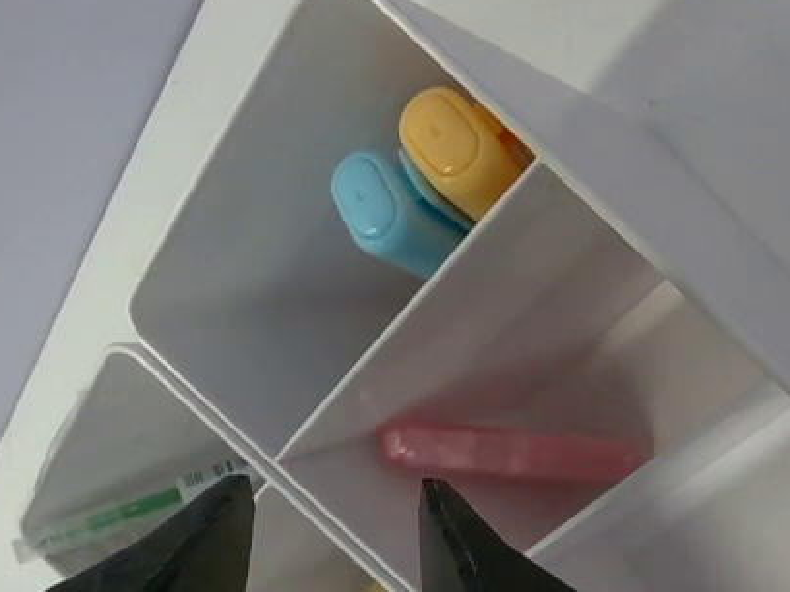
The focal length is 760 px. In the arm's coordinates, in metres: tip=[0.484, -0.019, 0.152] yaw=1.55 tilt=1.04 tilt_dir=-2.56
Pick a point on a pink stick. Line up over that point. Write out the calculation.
Pink stick: at (510, 451)
Spot straight below the gripper: (540, 456)
Offset right in the image ≈ -0.005 m
Offset up in the image ≈ 0.001 m
Image right, in the arm's axes = (cos(yaw), sin(yaw)) = (cos(1.55), sin(1.55)) = (0.021, 1.000)
Image up, in the arm's axes = (-sin(yaw), cos(yaw)) = (-1.000, 0.021)
Move = offset right × image right + offset up × image up = -0.005 × (0.021, 1.000) + 0.001 × (-1.000, 0.021) = (-0.001, -0.005) m
Goal = tip + move = (0.484, -0.019) + (-0.001, -0.005) = (0.483, -0.024) m
Length of the move = √((-0.001)² + (-0.005)²) = 0.005 m
Lined up before moving (within 0.02 m)? 0.005 < 0.02, so yes
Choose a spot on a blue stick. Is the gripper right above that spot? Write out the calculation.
Blue stick: at (384, 213)
Spot straight below the gripper: (540, 456)
Offset right in the image ≈ 0.004 m
Offset up in the image ≈ 0.055 m
Image right, in the arm's axes = (cos(yaw), sin(yaw)) = (cos(1.55), sin(1.55)) = (0.021, 1.000)
Image up, in the arm's axes = (-sin(yaw), cos(yaw)) = (-1.000, 0.021)
Move = offset right × image right + offset up × image up = 0.004 × (0.021, 1.000) + 0.055 × (-1.000, 0.021) = (-0.055, 0.005) m
Goal = tip + move = (0.484, -0.019) + (-0.055, 0.005) = (0.429, -0.014) m
Length of the move = √((-0.055)² + 0.005²) = 0.055 m
Lined up (within 0.02 m)? 0.055 ≥ 0.02, so no
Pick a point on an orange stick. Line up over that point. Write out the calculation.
Orange stick: at (459, 146)
Spot straight below the gripper: (540, 456)
Offset right in the image ≈ 0.022 m, ignoring height (the point only appears left of the landing spot because of the viewpoint)
Offset up in the image ≈ 0.065 m
Image right, in the arm's axes = (cos(yaw), sin(yaw)) = (cos(1.55), sin(1.55)) = (0.021, 1.000)
Image up, in the arm's axes = (-sin(yaw), cos(yaw)) = (-1.000, 0.021)
Move = offset right × image right + offset up × image up = 0.022 × (0.021, 1.000) + 0.065 × (-1.000, 0.021) = (-0.065, 0.023) m
Goal = tip + move = (0.484, -0.019) + (-0.065, 0.023) = (0.419, 0.004) m
Length of the move = √((-0.065)² + 0.023²) = 0.069 m
Lined up before moving (within 0.02 m)? 0.069 ≥ 0.02, so no
